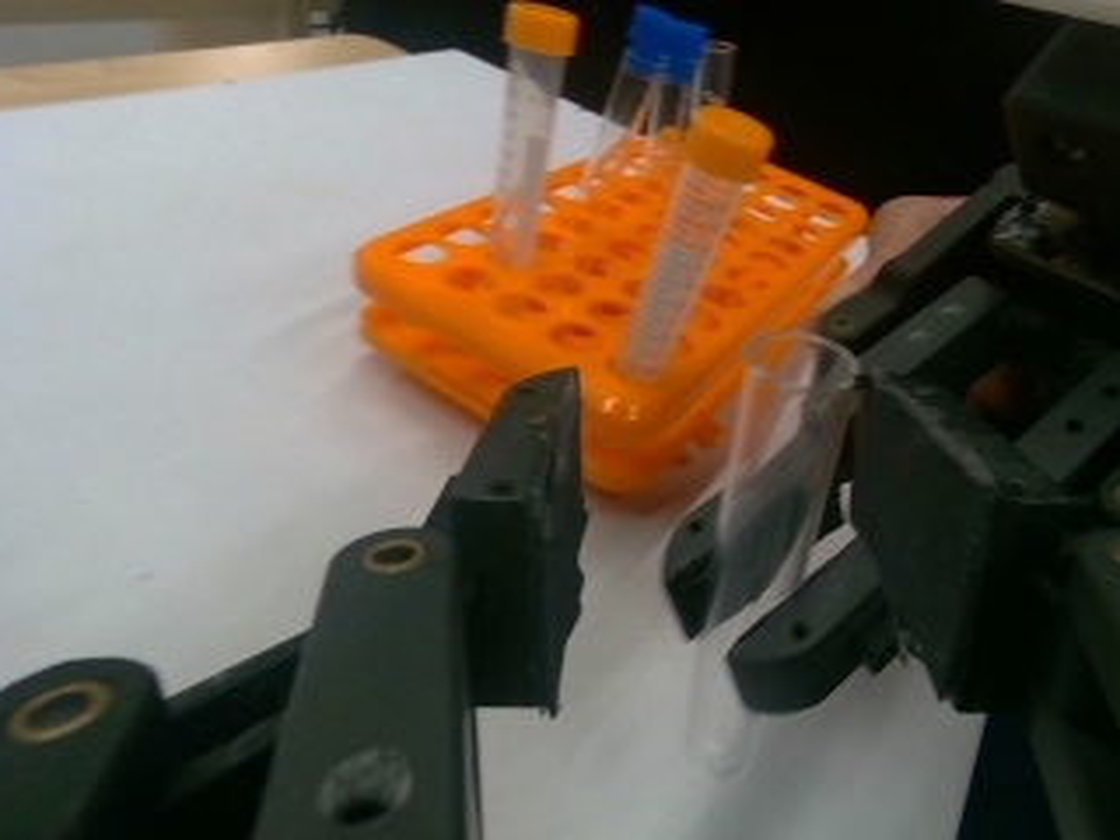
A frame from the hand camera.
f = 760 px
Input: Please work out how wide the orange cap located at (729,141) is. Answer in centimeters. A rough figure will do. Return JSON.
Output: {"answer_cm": 2}
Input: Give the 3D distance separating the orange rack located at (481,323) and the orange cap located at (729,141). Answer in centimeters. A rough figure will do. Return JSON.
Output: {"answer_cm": 10}
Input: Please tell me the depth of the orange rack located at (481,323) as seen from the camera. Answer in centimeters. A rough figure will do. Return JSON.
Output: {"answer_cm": 24}
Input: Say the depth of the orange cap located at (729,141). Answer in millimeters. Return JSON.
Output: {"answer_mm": 185}
